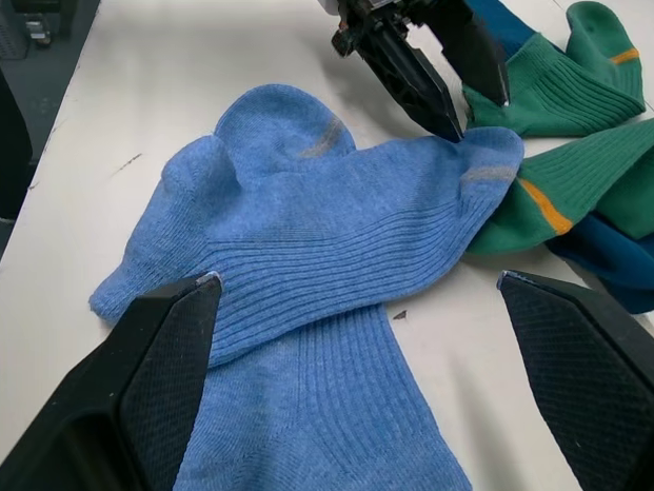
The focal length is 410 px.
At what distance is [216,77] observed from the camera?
0.25 m

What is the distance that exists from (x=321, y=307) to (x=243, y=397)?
4.5 cm

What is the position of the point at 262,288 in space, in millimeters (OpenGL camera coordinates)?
(-25, -17, -163)

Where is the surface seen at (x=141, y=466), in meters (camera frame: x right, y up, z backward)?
(-0.028, -0.033, -0.061)

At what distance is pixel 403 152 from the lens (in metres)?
0.21

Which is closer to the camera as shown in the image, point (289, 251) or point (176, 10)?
point (289, 251)

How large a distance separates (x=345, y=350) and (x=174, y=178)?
96 mm

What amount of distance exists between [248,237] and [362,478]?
101 mm

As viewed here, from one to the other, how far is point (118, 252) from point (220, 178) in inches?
2.16

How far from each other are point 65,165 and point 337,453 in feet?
0.61

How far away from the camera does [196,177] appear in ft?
0.55

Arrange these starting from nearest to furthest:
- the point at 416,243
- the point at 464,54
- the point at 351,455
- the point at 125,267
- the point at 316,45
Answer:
the point at 351,455
the point at 125,267
the point at 416,243
the point at 464,54
the point at 316,45

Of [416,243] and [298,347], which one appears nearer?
[298,347]

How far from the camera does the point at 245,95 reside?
0.22 metres

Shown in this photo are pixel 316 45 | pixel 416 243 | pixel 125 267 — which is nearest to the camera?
pixel 125 267

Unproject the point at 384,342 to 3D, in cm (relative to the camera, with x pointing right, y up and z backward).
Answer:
(2.2, -3.8, -15.8)

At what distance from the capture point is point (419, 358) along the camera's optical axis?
0.16 meters

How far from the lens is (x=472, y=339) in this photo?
0.17 metres

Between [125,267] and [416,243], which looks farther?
[416,243]

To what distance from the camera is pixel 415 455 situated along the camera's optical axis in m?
0.14

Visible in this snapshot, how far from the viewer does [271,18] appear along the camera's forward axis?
30.1cm

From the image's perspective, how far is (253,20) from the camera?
29.7 cm

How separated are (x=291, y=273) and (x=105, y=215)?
0.09m
